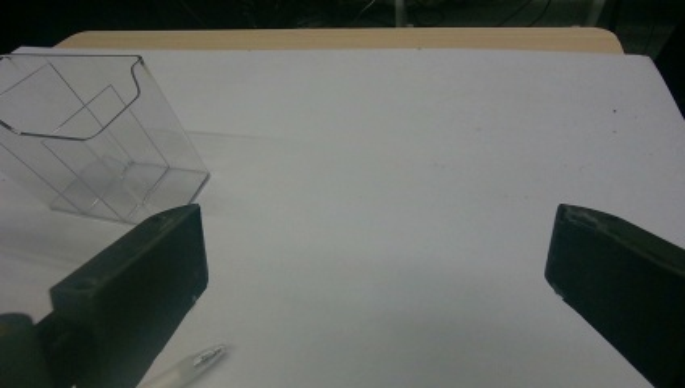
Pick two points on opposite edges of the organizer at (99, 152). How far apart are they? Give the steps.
Physical span ≈ 11.2 cm
Edge pixels: (105, 55), (105, 217)
Apparent span = 217 − 55 = 162 px
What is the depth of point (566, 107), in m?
0.271
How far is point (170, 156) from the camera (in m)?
0.240
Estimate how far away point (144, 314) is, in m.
0.064
